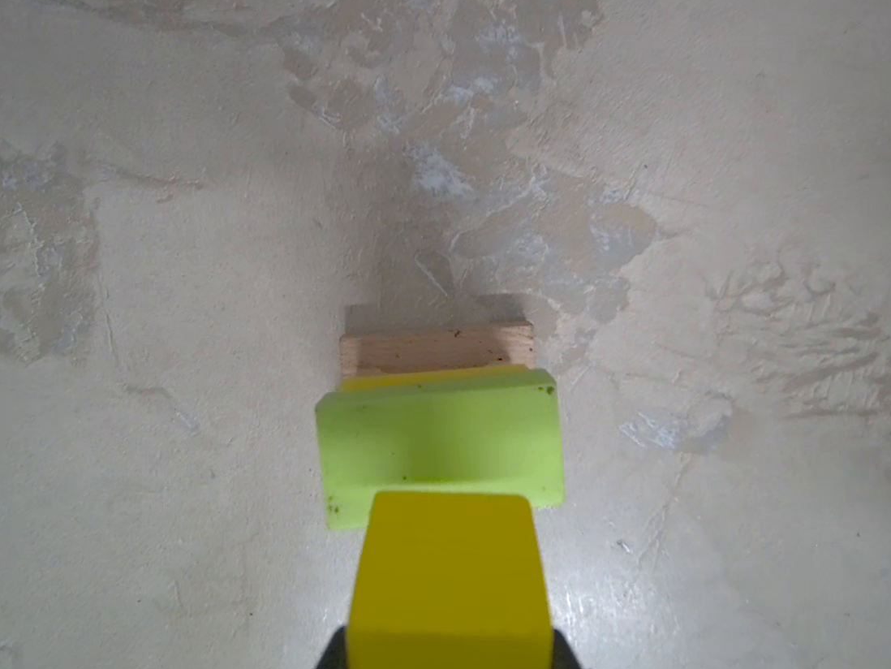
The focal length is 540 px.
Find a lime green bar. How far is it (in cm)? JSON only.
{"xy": [455, 433], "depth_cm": 13.4}
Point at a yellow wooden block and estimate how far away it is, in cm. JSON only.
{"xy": [449, 633], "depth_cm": 7.6}
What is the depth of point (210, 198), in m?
0.219
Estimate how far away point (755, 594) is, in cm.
23.3
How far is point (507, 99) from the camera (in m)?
0.219
